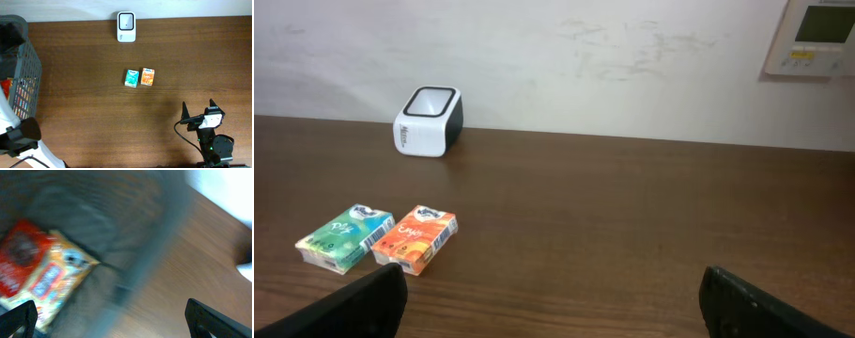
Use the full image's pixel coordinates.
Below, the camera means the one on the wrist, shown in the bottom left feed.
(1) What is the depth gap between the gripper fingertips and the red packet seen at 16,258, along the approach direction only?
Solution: Roughly 9.0 inches.
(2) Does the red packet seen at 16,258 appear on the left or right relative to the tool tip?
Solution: Left, that's it.
